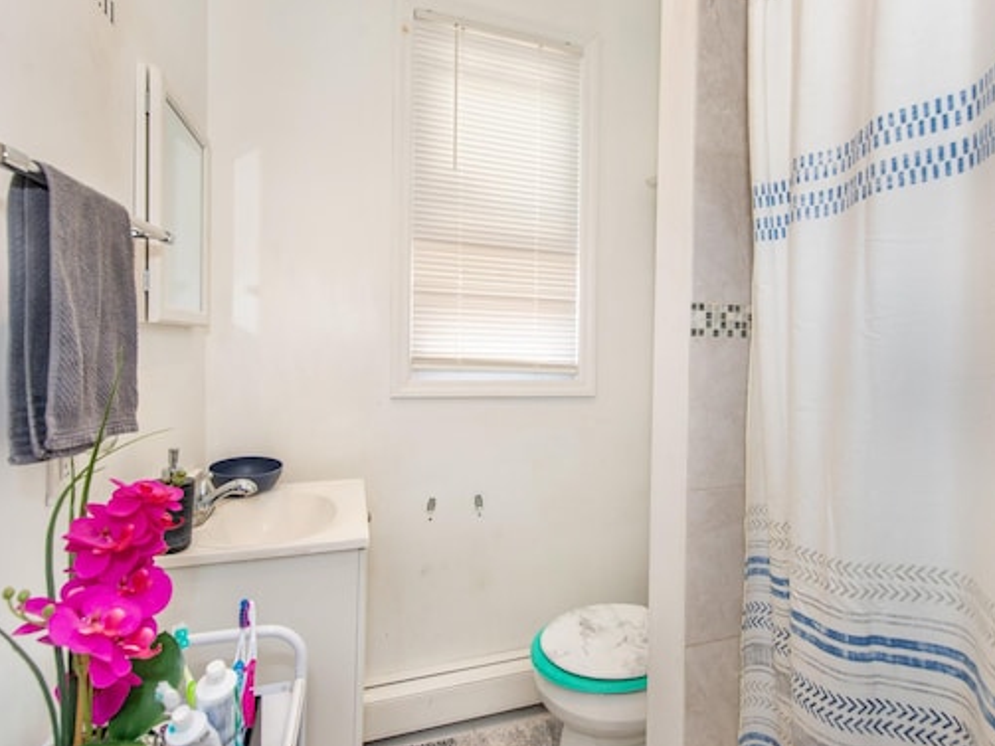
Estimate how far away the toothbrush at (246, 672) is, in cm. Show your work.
Edges: (246, 598), (246, 729)
Physical span across the line of sight ≈ 20.3 cm
Span in pixels = 729 - 598 = 131 px
Focal length ≈ 500 px
Depth = focal length * physical span / span in pixels = 500 * 20.3 / 131 = 77.5 cm
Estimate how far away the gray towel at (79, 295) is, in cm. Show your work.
Edges: (45, 163), (47, 460)
Physical span across the line of sight ≈ 34.4 cm
Span in pixels = sqrt((47 - 45)^2 + (460 - 163)^2) = 297 px
Depth = focal length * physical span / span in pixels = 500 * 34.4 / 297 = 57.9 cm
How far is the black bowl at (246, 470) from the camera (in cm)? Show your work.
Edges: (208, 467), (281, 476)
Physical span across the line of sight ≈ 22.0 cm
Span in pixels = sqrt((281 - 208)^2 + (476 - 467)^2) = 74 px
Depth = focal length * physical span / span in pixels = 500 * 22.0 / 74 = 148.6 cm
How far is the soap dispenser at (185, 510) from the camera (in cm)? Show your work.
Edges: (175, 447), (181, 551)
Physical span across the line of sight ≈ 23.2 cm
Span in pixels = sqrt((181 - 175)^2 + (551 - 447)^2) = 104 px
Depth = focal length * physical span / span in pixels = 500 * 23.2 / 104 = 111.5 cm
